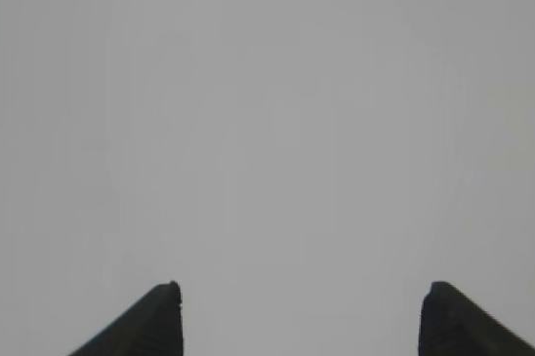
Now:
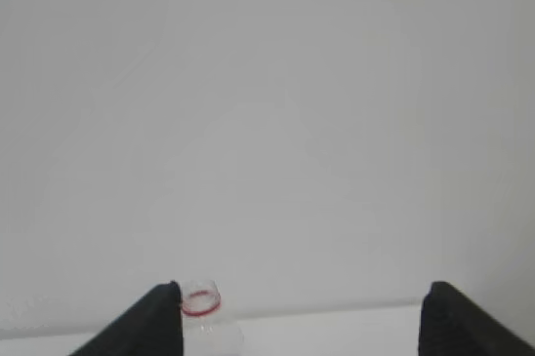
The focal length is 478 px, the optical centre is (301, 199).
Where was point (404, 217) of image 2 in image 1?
out of view
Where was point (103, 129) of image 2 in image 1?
[253, 251]
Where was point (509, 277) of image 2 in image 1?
out of view
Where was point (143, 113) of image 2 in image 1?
[297, 235]
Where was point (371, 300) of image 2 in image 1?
out of view
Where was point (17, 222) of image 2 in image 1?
hidden
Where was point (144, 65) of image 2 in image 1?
[304, 181]
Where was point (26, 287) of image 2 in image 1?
out of view
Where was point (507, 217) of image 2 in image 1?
out of view
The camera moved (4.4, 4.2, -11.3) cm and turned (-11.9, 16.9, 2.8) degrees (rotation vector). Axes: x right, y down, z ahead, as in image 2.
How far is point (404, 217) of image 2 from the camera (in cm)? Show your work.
Same point in image 1: out of view, so can't triangulate
Estimated depth ≈ 63.3 cm
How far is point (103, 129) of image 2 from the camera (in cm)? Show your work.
Same point in image 1: (253, 251)
Lens distortion: small
Corrected for the turn = (253, 251) rotated by (11.9, -16.9, -2.8) degrees = (102, 157)
Shift in y = 157 - 129 = 28 px
Pixels from centre = 157 - 199 = -42 px
Depth = (focal length · move down - pixels from centre · move ahead) / shift = (478 · 4.2 - (-42) · (-11.3)) / 28 = (2007.6 - 474.6) / 28 = 1533 / 28 = 54.8 cm
